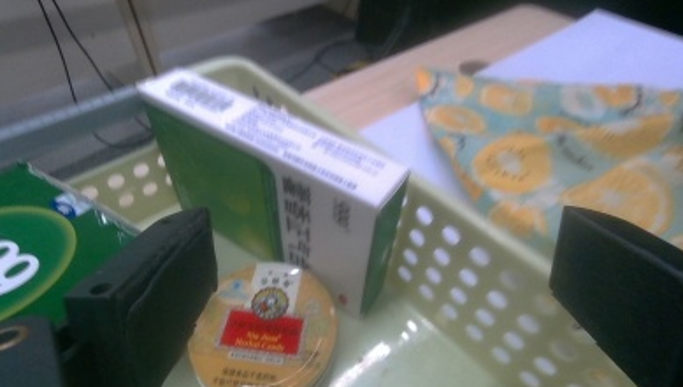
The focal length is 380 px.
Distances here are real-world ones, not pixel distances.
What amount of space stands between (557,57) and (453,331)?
0.383 m

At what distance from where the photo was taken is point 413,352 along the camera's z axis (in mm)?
197

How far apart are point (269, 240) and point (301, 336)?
0.055 m

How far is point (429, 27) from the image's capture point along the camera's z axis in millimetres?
1377

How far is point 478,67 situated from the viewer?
456mm

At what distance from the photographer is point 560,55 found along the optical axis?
0.442m

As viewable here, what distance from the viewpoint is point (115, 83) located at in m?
1.379

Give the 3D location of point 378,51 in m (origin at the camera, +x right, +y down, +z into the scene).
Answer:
(0.159, -0.606, 1.642)

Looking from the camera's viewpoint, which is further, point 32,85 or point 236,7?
point 236,7

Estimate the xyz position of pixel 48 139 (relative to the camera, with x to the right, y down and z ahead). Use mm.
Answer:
(-147, -27, 191)

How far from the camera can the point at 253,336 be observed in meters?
0.176

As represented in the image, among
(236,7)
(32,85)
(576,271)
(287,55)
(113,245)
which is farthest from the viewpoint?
(287,55)

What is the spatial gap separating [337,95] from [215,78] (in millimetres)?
186

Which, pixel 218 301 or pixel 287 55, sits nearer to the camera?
pixel 218 301

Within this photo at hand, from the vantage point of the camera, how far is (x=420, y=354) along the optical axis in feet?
0.647

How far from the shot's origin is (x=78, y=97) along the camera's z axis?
4.354ft

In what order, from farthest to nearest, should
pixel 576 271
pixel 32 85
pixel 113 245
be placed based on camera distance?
1. pixel 32 85
2. pixel 113 245
3. pixel 576 271

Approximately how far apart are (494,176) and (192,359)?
0.780 feet

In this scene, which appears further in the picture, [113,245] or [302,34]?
[302,34]

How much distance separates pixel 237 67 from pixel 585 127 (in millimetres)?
306

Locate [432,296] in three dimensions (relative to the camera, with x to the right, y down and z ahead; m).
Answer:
(0.047, 0.053, 0.197)

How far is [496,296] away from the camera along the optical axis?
0.539ft
